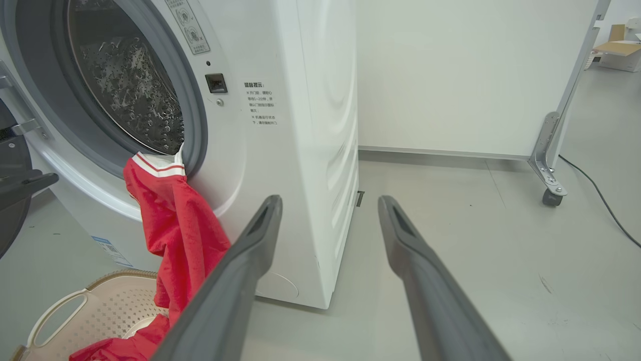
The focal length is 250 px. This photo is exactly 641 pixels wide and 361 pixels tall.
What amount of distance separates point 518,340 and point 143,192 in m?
0.698

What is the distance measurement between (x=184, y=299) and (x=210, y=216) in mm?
145

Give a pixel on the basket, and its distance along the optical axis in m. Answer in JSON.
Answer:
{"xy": [100, 308], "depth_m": 0.470}

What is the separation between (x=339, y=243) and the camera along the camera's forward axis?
1.854 feet

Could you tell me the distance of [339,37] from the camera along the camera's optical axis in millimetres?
412

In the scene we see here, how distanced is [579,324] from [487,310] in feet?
0.531

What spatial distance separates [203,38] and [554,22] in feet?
2.697

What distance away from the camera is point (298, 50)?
25.3 cm

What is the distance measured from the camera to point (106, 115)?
45.2cm

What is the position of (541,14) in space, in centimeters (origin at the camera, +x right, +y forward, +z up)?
(55.7, 56.5, 45.8)

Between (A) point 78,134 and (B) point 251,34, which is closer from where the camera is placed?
(B) point 251,34

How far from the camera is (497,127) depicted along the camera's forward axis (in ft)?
2.460

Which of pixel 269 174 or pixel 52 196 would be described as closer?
pixel 269 174

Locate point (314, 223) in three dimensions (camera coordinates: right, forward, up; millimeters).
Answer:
(-4, 360, -34)

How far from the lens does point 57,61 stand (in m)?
0.368

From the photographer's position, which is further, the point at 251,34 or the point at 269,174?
the point at 269,174

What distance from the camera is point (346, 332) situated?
1.586ft

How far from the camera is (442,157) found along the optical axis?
95.5 centimetres
